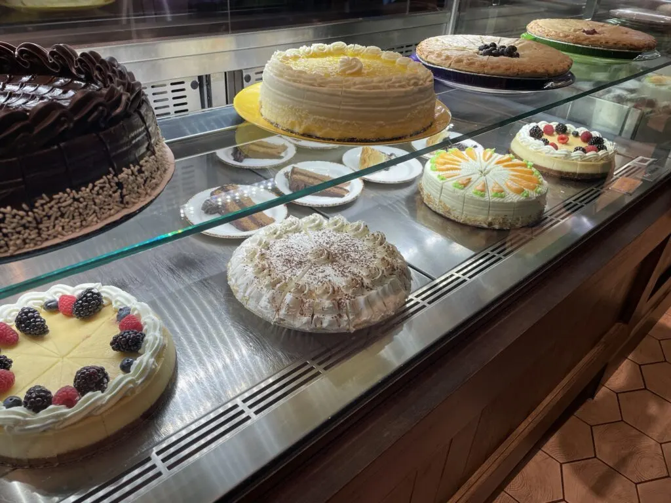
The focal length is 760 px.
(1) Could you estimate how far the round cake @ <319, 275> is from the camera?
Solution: About 122.2cm
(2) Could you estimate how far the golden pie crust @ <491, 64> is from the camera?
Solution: About 126.1cm
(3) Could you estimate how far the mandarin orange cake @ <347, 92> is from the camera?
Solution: About 103.5cm
